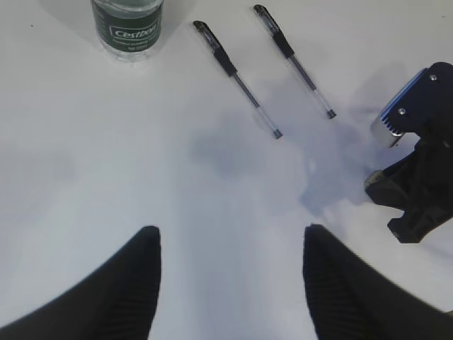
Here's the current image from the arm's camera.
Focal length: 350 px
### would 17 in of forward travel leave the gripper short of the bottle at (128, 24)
No

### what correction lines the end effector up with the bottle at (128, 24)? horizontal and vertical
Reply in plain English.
In the plane at right angles to the fingers, the tool must move to align with the bottle at (128, 24) by 3.2 in to the left and 2.8 in up.

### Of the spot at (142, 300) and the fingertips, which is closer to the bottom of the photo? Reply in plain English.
The spot at (142, 300) is closer to the bottom edge than the fingertips.

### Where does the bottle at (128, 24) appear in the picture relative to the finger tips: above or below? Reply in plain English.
The bottle at (128, 24) appears above the finger tips in the picture.

